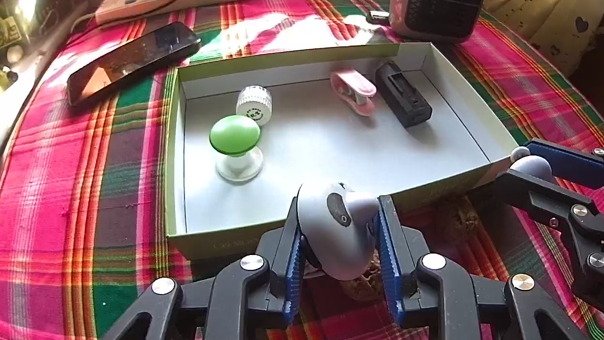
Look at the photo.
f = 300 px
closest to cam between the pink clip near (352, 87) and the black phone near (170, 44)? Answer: That would be the pink clip.
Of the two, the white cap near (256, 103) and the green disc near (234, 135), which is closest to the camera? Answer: Looks like the green disc.
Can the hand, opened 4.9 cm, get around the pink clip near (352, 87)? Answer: yes
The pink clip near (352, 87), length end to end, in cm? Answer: Roughly 4.5 cm at its longest.
